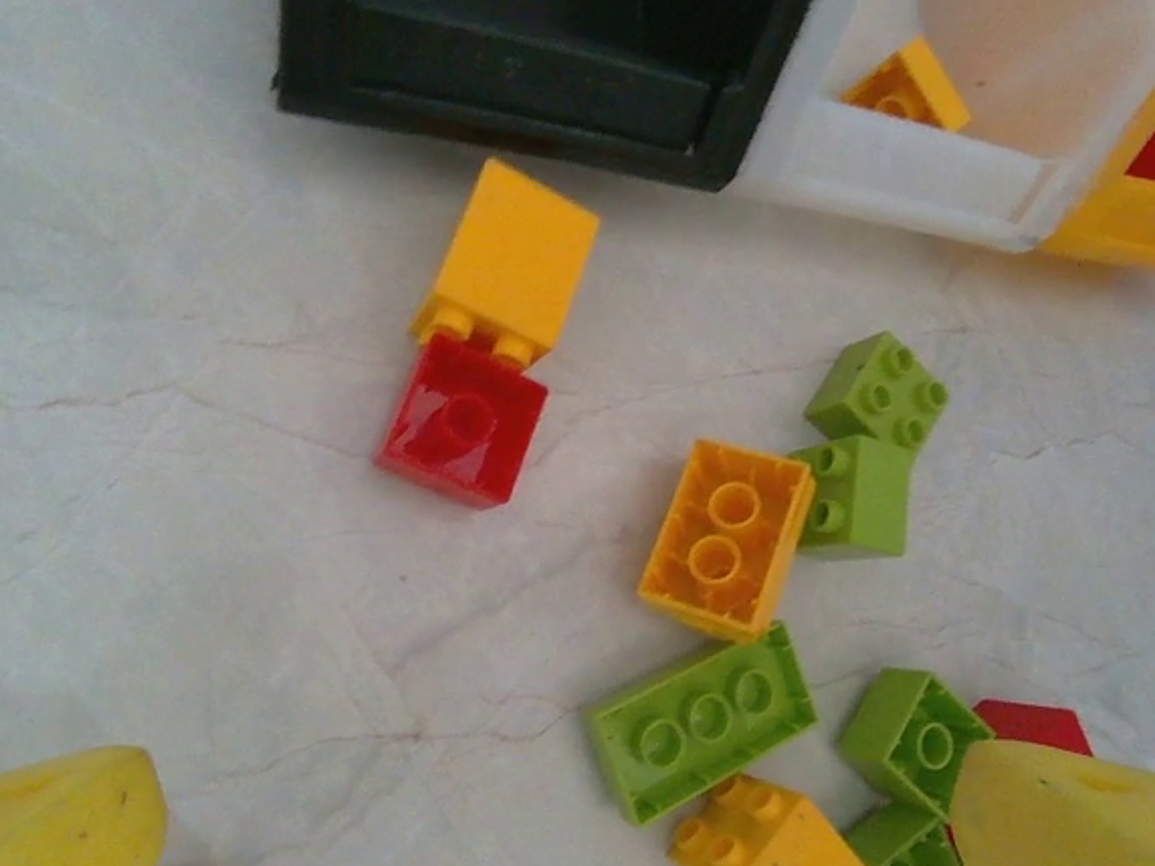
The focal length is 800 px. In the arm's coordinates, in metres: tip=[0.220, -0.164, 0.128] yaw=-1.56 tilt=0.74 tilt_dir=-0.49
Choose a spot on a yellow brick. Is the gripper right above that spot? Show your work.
Yellow brick: at (505, 287)
Where the gripper would land: (369, 707)
Error right in the image ≈ 0.022 m
Error up in the image ≈ 0.098 m
Image right, in the arm's axes = (cos(yaw), sin(yaw)) = (cos(-1.56), sin(-1.56)) = (0.011, -1.000)
Image up, in the arm's axes = (-sin(yaw), cos(yaw)) = (1.000, 0.011)
Move = error right · image right + error up · image up = 0.022 · (0.011, -1.000) + 0.098 · (1.000, 0.011) = (0.098, -0.021) m
Target = tip + move = (0.220, -0.164) + (0.098, -0.021) = (0.318, -0.185) m
Distance to move = √(0.098² + (-0.021)²) = 0.100 m
Lined up (within 0.02 m)? 0.100 ≥ 0.02, so no
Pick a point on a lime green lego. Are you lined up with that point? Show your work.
Lime green lego: at (689, 725)
Where the gripper would land: (369, 707)
Error right in the image ≈ 0.082 m
Error up in the image ≈ -0.007 m
Image right, in the arm's axes = (cos(yaw), sin(yaw)) = (cos(-1.56), sin(-1.56)) = (0.011, -1.000)
Image up, in the arm's axes = (-sin(yaw), cos(yaw)) = (1.000, 0.011)
Move = error right · image right + error up · image up = 0.082 · (0.011, -1.000) + (-0.007) · (1.000, 0.011) = (-0.006, -0.082) m
Target = tip + move = (0.220, -0.164) + (-0.006, -0.082) = (0.214, -0.246) m
Distance to move = √((-0.006)² + (-0.082)²) = 0.082 m
Lined up (within 0.02 m)? 0.082 ≥ 0.02, so no
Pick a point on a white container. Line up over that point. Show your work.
White container: at (1053, 75)
Where the gripper would land: (369, 707)
Error right in the image ≈ 0.197 m
Error up in the image ≈ 0.190 m
Image right, in the arm's axes = (cos(yaw), sin(yaw)) = (cos(-1.56), sin(-1.56)) = (0.011, -1.000)
Image up, in the arm's axes = (-sin(yaw), cos(yaw)) = (1.000, 0.011)
Move = error right · image right + error up · image up = 0.197 · (0.011, -1.000) + 0.190 · (1.000, 0.011) = (0.192, -0.195) m
Target = tip + move = (0.220, -0.164) + (0.192, -0.195) = (0.412, -0.359) m
Distance to move = √(0.192² + (-0.195)²) = 0.274 m
Lined up before moving (within 0.02 m)? 0.274 ≥ 0.02, so no
